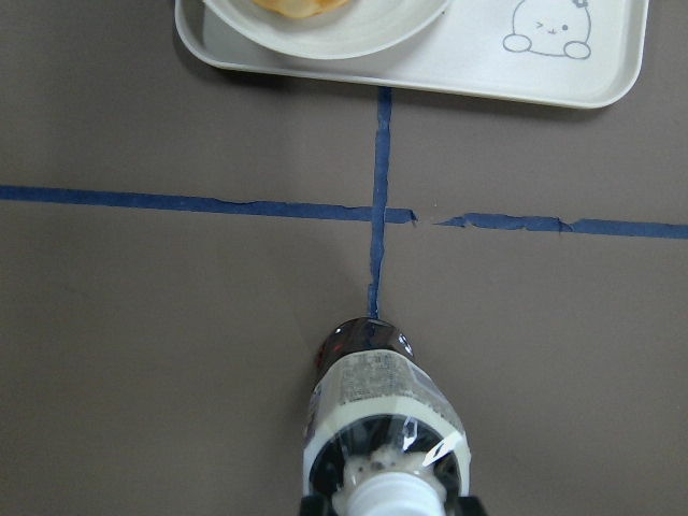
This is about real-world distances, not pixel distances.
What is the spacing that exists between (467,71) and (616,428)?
271 millimetres

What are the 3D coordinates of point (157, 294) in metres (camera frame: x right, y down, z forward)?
(-0.131, 0.026, 0.346)

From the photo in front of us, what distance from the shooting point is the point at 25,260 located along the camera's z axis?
0.34 metres

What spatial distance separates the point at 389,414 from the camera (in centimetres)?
17.8

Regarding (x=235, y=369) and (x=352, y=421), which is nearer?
(x=352, y=421)

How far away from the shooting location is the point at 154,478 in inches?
13.82

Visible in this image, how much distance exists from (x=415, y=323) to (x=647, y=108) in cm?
21.9

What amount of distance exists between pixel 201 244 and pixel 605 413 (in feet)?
1.01

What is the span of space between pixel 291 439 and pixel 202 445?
0.06 metres

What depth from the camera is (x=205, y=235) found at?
0.34 meters

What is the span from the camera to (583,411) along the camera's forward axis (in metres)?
0.35

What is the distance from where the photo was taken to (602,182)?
34.5 centimetres

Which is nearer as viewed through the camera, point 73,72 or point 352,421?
point 352,421

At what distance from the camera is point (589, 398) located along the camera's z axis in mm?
351

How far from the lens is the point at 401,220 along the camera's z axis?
345mm

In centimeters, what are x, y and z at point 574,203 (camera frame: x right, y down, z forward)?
(15.9, -3.7, 34.5)

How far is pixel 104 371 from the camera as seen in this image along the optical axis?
1.142ft

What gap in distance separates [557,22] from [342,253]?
21.6 centimetres

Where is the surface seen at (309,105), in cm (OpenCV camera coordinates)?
(-2.5, -10.3, 34.1)

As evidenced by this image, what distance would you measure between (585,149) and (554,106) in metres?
0.04
